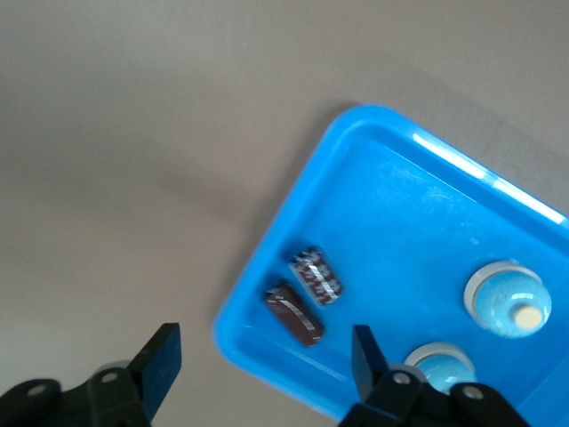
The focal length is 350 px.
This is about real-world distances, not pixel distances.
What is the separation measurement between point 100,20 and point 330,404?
398 millimetres

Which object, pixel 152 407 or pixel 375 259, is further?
pixel 375 259

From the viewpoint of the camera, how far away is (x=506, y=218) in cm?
28.9

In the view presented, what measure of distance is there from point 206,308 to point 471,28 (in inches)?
13.09

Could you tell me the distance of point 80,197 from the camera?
1.055ft

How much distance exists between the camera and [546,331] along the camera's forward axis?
316 millimetres

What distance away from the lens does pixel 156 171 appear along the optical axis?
309 mm

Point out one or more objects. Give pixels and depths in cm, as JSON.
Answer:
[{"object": "patterned capacitor", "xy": [318, 273], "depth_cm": 29.3}, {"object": "dark brown capacitor", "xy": [295, 312], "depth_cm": 30.8}]

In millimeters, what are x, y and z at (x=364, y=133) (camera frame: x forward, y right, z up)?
(272, 61, 66)

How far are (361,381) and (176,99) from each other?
0.26 metres

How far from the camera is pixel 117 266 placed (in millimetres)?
337

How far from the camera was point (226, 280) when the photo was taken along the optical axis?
332 millimetres

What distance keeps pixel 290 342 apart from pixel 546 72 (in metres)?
0.32

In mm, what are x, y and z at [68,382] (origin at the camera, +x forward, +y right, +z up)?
(376, -242, -182)

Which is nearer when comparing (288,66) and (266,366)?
(288,66)

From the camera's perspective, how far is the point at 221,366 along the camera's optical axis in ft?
1.17

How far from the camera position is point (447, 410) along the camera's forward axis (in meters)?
0.10

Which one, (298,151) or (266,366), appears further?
(266,366)
